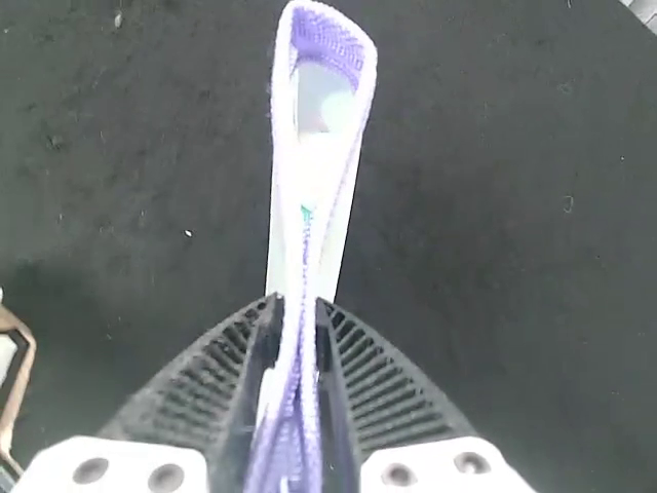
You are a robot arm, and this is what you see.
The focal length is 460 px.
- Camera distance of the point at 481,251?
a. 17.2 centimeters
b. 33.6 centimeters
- b
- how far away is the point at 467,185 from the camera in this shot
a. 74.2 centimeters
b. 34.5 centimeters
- b
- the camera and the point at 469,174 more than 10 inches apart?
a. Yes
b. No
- a
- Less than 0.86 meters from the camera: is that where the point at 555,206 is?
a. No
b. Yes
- b
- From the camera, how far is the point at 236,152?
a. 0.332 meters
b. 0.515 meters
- a
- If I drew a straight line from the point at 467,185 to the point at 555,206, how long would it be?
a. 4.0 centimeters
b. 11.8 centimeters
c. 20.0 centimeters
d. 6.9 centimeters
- d
